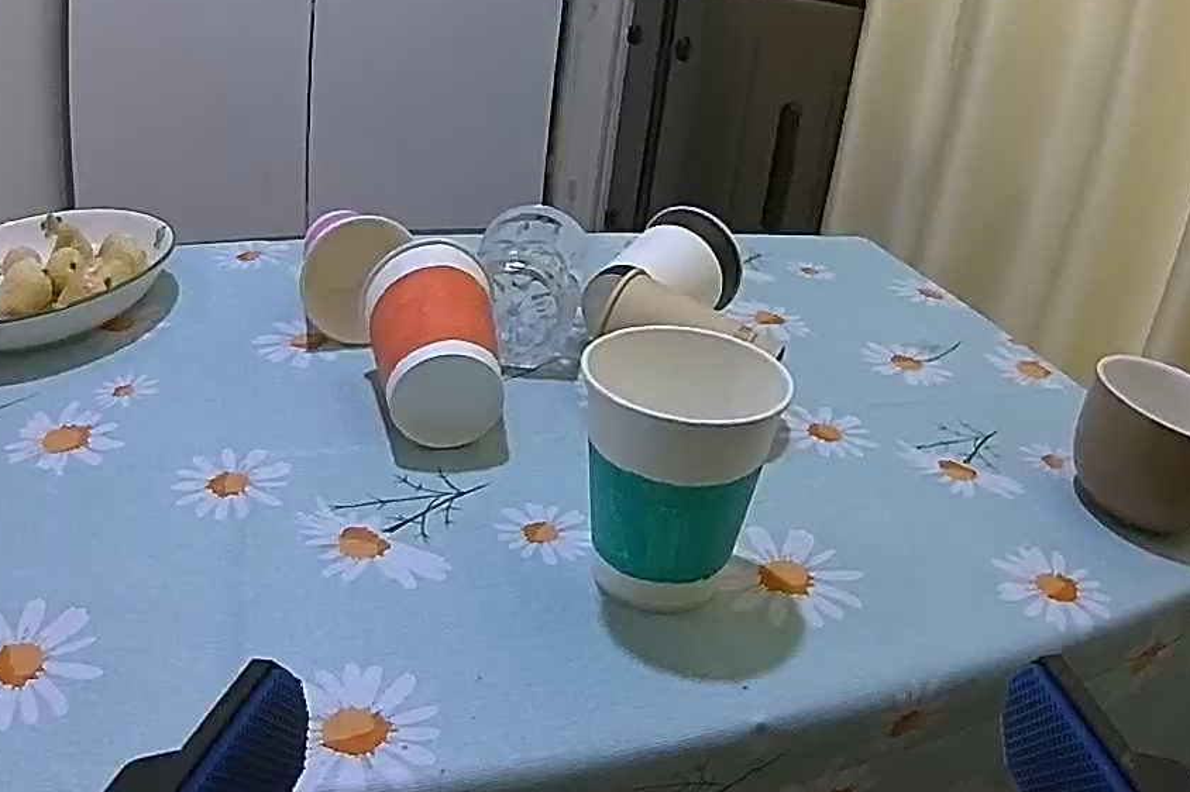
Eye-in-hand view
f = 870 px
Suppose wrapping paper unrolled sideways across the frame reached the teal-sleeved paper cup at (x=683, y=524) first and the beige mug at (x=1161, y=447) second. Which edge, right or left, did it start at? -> Left.
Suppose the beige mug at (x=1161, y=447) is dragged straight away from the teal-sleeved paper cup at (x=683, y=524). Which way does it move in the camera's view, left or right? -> Right.
